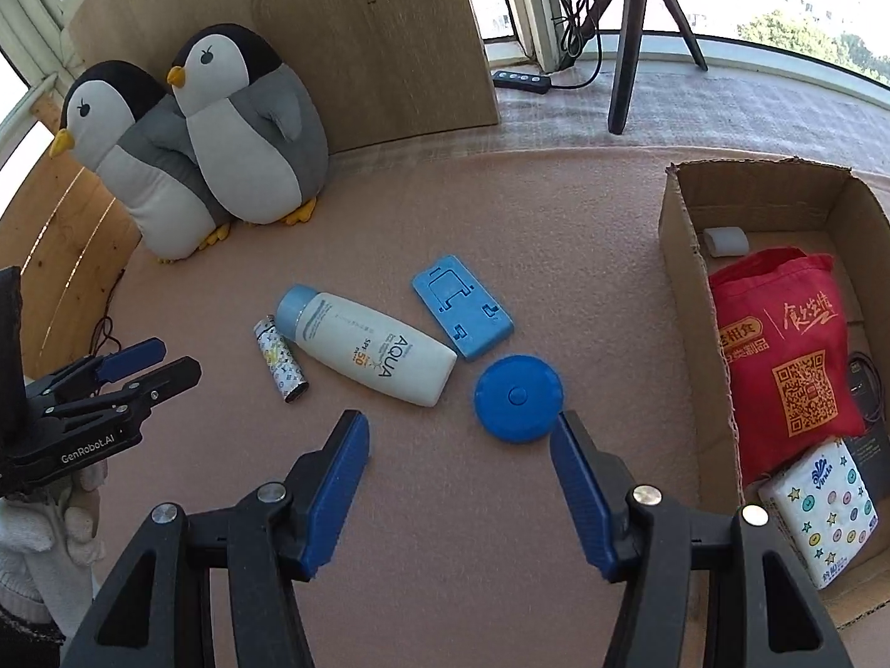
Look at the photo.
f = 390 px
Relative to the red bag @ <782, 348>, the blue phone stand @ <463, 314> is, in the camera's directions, 15.2 cm left, 1.7 cm up and 11.0 cm forward.
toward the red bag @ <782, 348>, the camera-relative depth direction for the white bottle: closer
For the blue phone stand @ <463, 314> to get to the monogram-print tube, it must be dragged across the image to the left.
